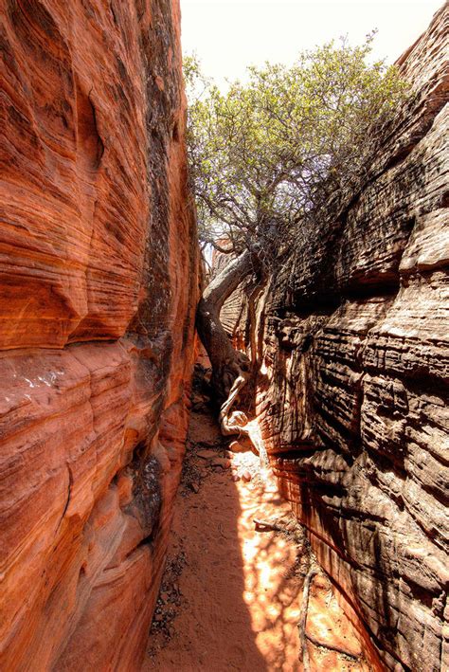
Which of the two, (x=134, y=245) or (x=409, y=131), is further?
(x=409, y=131)

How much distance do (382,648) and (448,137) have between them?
529cm

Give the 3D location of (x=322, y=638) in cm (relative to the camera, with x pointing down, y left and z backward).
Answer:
(363, -118, -357)

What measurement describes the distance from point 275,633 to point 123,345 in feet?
13.2

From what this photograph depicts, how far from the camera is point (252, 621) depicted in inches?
153

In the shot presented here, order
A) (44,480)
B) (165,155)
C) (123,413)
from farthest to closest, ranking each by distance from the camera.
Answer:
(165,155) → (123,413) → (44,480)

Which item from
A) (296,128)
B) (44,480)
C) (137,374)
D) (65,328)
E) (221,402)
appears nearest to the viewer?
(44,480)

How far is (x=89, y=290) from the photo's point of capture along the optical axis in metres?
2.50

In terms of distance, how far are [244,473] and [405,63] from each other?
831 cm

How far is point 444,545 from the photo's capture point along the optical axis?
244cm

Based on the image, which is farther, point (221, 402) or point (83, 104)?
point (221, 402)

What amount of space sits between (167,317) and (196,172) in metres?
4.15

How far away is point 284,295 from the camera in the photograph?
720 centimetres

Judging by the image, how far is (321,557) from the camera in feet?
14.3

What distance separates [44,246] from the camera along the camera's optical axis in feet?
6.11

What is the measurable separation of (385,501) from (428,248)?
269cm

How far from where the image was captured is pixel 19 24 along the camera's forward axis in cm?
176

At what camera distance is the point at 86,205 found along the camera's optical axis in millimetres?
2334

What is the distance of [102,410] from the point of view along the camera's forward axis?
266cm

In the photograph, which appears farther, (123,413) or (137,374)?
(137,374)

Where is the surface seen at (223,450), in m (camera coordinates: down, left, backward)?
(2.94, 0.04, -7.64)

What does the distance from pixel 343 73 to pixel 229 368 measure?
745 cm

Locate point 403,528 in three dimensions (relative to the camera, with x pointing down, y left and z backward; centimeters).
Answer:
(187, -173, -289)
